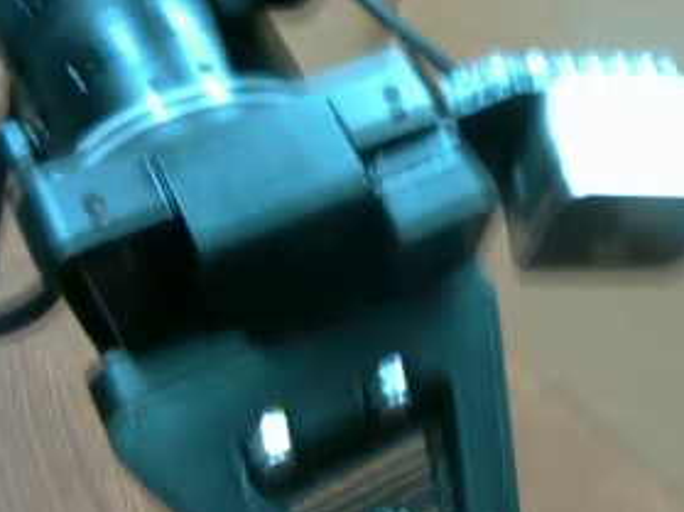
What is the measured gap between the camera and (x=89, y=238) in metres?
0.108

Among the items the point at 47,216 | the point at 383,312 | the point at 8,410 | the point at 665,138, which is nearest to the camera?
the point at 47,216

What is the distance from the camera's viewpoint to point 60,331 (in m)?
0.728

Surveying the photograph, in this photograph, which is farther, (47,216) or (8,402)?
(8,402)

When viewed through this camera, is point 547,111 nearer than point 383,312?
No

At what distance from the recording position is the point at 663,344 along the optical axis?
0.687 m

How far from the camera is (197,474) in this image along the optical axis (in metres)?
0.121

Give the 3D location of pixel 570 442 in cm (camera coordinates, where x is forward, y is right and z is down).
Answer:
(71.4, 21.1, 17.3)

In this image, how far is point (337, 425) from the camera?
0.127m

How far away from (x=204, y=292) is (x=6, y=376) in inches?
23.48

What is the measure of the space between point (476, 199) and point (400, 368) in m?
0.030

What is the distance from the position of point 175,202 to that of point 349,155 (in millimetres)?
26

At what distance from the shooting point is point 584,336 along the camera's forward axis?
2.514ft

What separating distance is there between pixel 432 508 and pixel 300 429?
26 mm

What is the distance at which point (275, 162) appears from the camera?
0.117 meters

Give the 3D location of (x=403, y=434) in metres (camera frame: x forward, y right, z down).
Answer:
(0.132, 0.011, 0.030)

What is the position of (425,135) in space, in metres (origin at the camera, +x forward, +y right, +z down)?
(0.123, 0.013, -0.019)

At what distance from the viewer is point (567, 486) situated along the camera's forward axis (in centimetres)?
65.0

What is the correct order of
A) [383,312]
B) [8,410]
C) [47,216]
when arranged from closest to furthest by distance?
[47,216]
[383,312]
[8,410]

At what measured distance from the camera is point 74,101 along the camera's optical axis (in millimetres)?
153

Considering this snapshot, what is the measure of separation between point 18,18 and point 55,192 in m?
0.070

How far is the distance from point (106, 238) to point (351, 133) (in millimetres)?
37

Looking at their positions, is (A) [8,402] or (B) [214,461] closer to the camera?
(B) [214,461]
